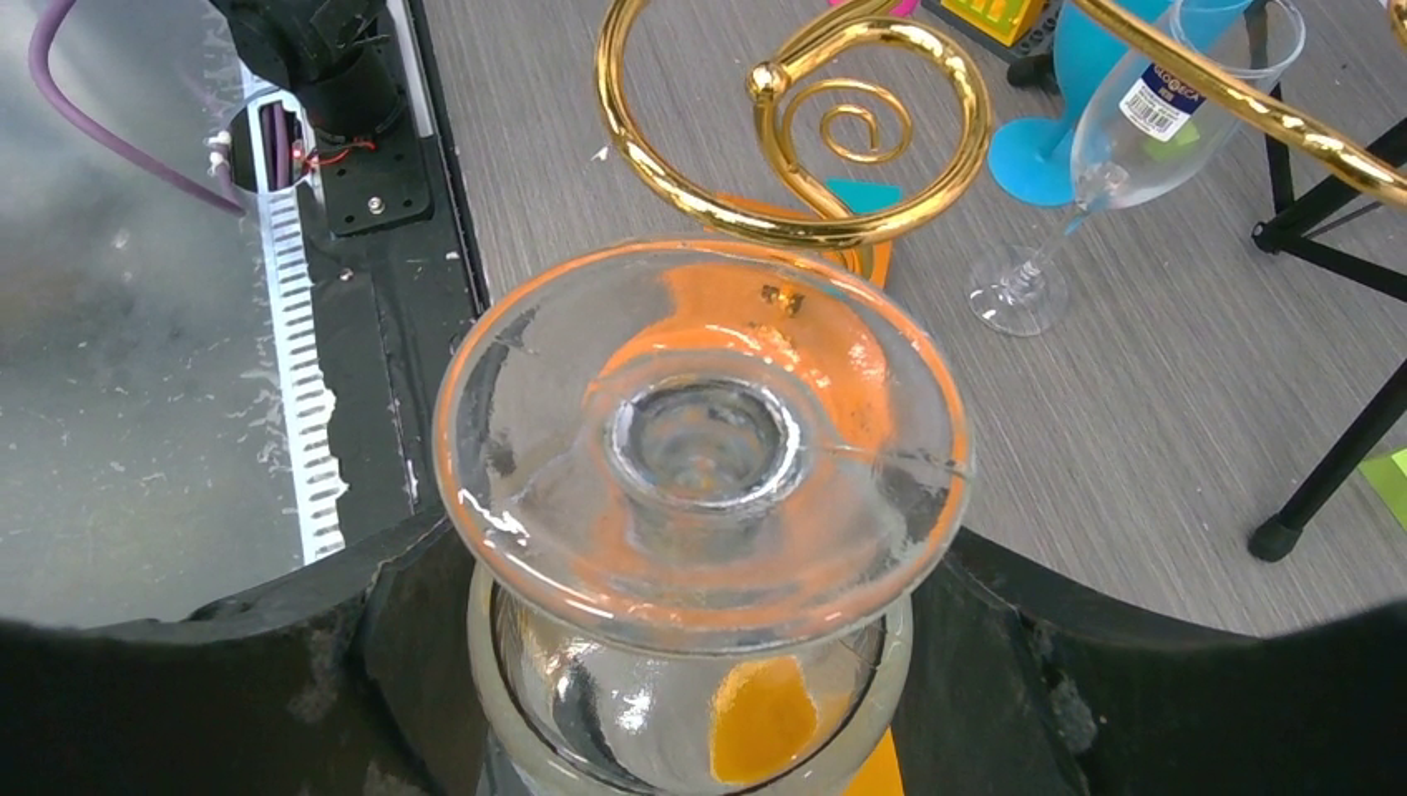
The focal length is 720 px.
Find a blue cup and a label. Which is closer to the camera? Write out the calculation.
Blue cup: pixel (1027, 158), depth ≈ 50.0 cm
Label: pixel (1160, 103), depth ≈ 28.1 cm
Depths: 28.1 < 50.0
Closer: label
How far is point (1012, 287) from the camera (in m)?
0.467
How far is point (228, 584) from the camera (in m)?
0.410
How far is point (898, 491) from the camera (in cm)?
7.8
